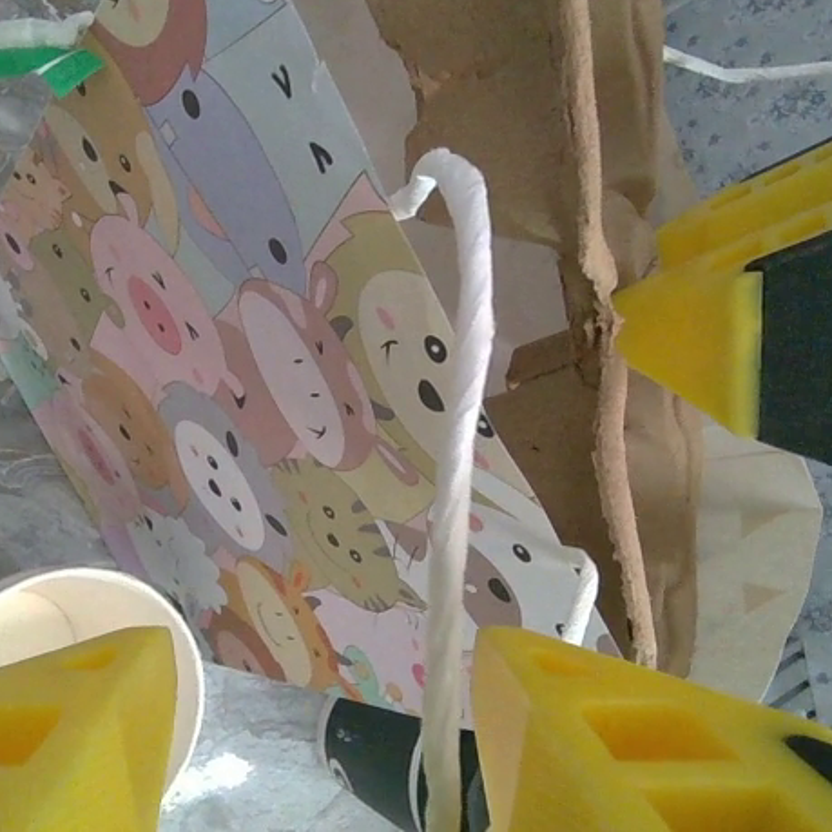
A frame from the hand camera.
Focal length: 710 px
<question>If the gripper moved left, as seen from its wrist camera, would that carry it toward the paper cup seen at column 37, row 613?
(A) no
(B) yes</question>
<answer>(B)</answer>
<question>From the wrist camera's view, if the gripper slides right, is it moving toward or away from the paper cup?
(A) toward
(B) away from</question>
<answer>(B)</answer>
